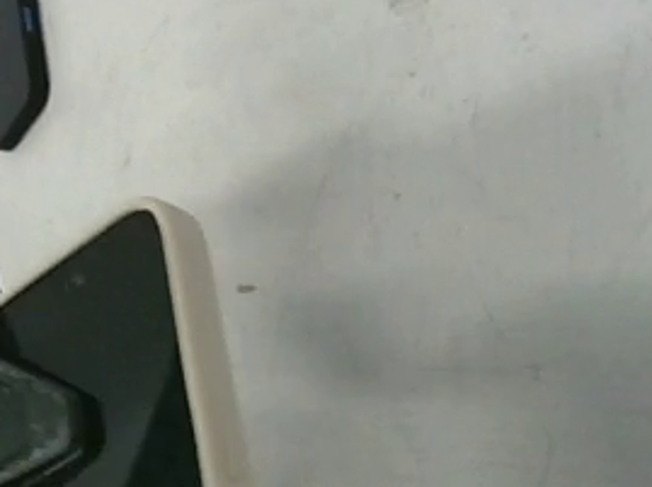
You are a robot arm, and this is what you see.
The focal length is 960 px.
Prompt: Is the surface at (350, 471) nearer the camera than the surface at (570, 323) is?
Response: No.

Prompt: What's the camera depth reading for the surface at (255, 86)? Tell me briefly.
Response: 0.350 meters or so.

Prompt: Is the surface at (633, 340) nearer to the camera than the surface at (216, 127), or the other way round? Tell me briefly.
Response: The surface at (633, 340) is nearer the lens.

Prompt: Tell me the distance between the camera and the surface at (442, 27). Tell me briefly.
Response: Around 0.288 meters.

